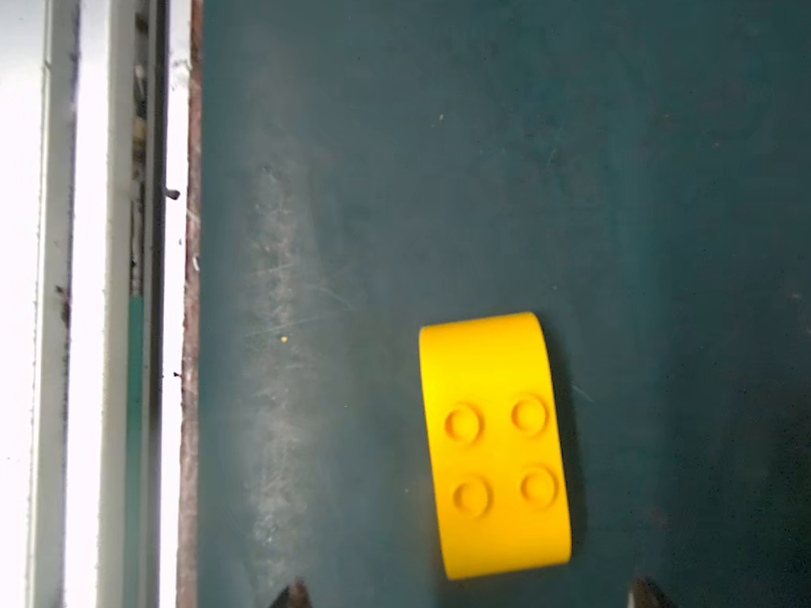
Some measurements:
Prompt: Estimate the yellow round-topped brick seen at 496,445's real width, not how big it looks in the image. [centimeters] Tell me briefly.
Response: The yellow round-topped brick seen at 496,445: about 3.3 centimeters.

Prompt: If I drew a straight line from the metal rail seen at 14,341 to the yellow round-topped brick seen at 496,445, how long would it be? [centimeters] Tell me briefly.
Response: Roughly 14.1 centimeters in a straight line.

Prompt: From the camera, how far is the metal rail seen at 14,341? [centimeters] Answer in a sentence.
Response: It's 15.2 centimeters away.

